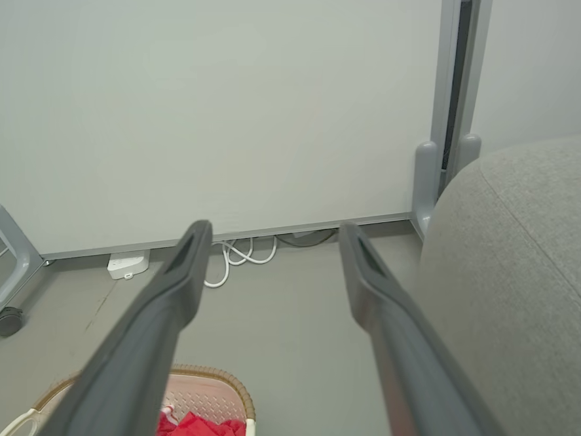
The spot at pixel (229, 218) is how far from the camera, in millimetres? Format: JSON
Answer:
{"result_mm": 720}
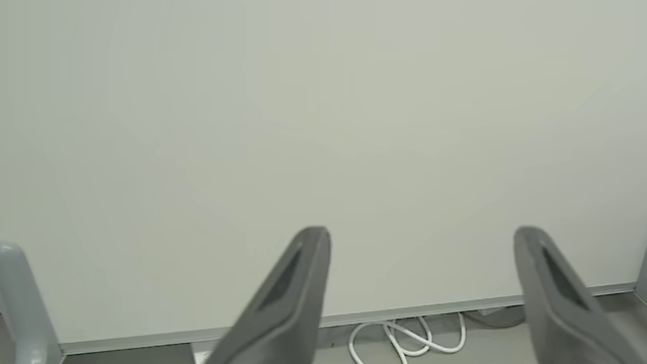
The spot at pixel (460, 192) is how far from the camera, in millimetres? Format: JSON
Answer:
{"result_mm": 691}
